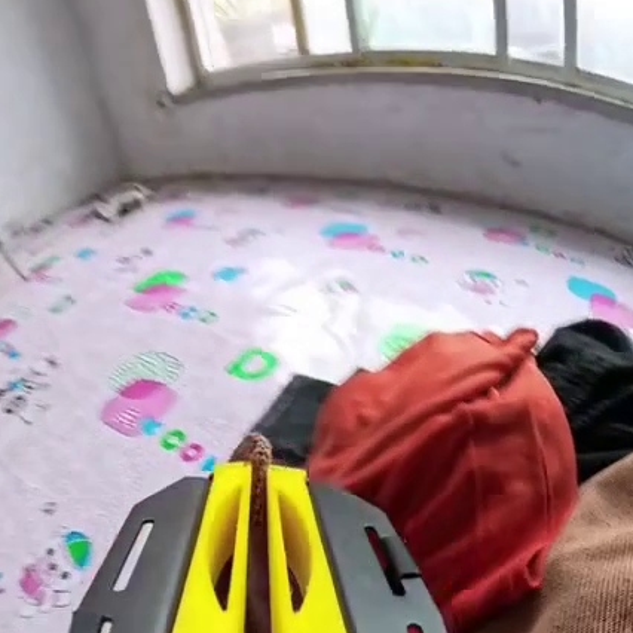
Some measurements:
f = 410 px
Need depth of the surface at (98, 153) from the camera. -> 216.3 cm.
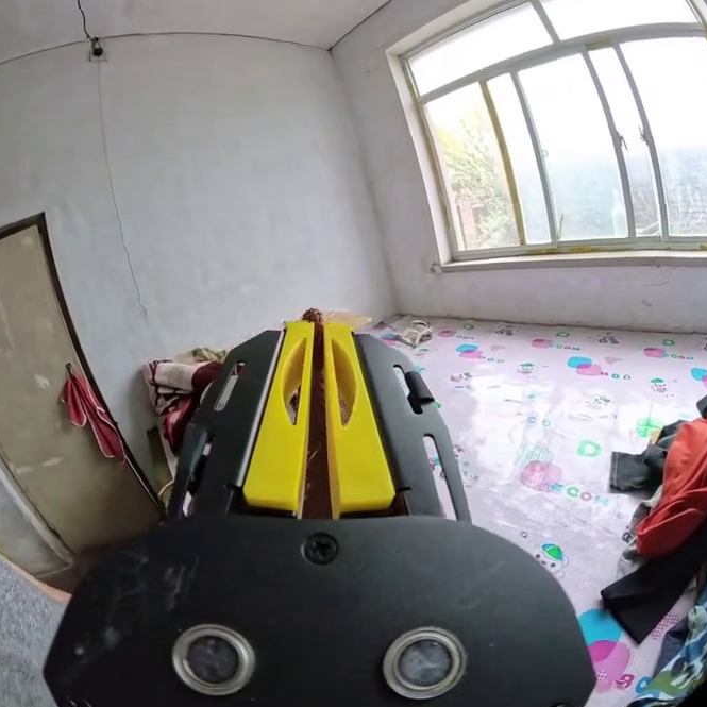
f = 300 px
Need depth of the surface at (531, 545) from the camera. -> 62.6 cm.
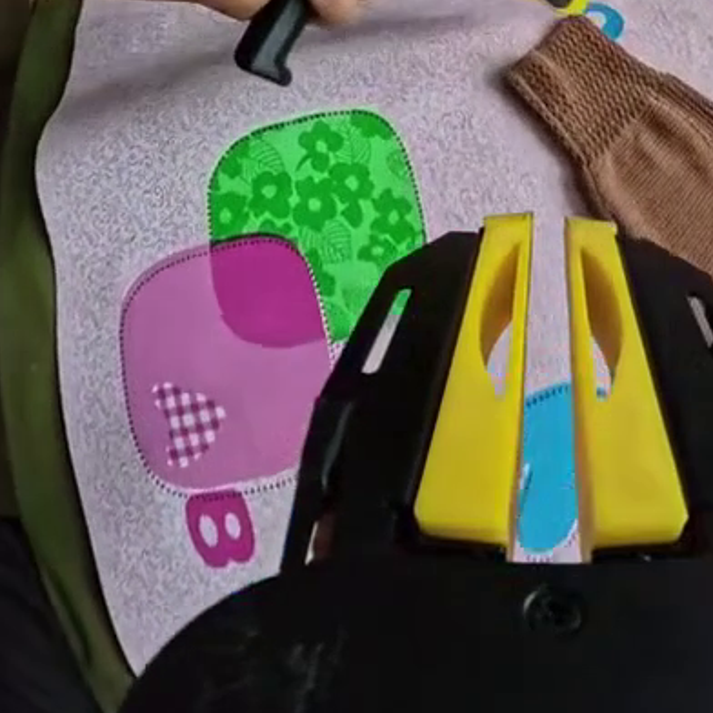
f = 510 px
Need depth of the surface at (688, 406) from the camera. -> 6.6 cm.
